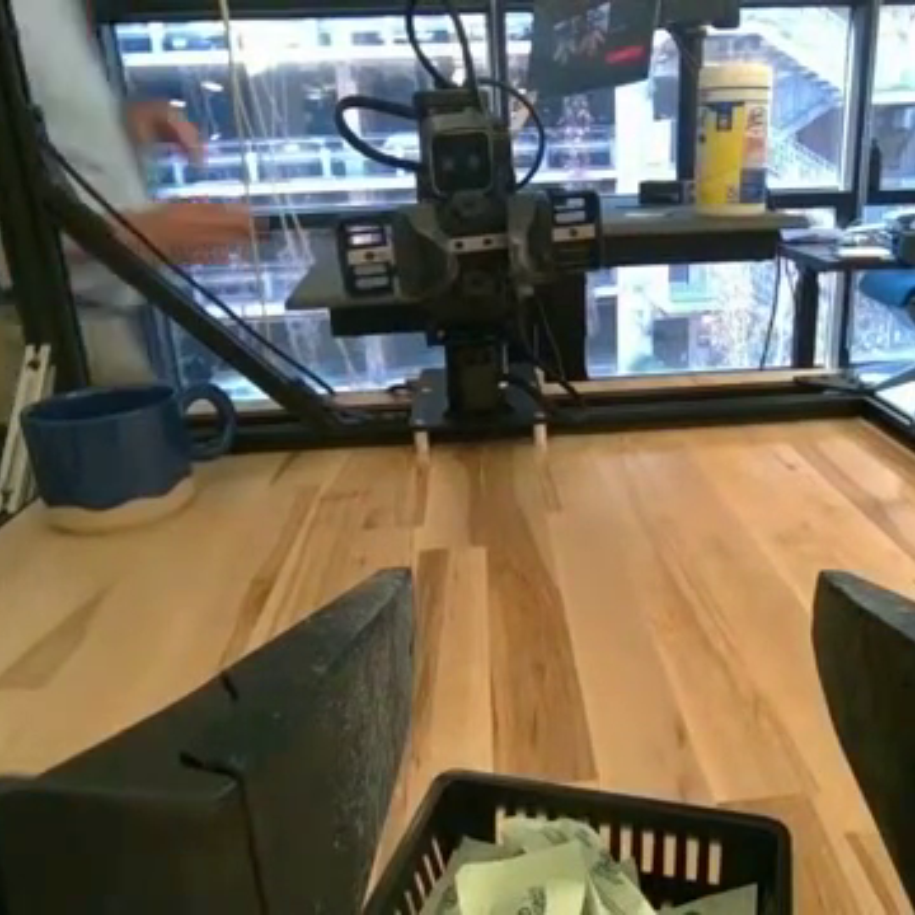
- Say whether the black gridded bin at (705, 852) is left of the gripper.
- nope
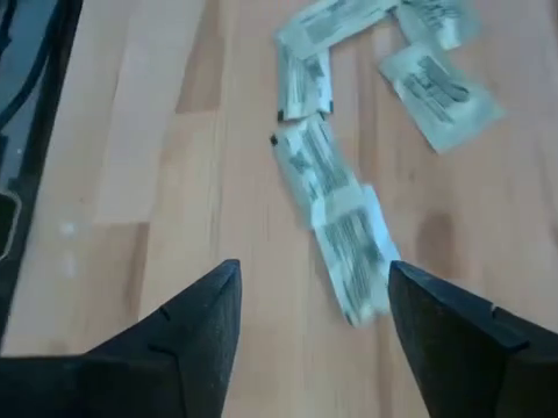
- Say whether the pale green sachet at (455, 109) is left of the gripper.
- nope
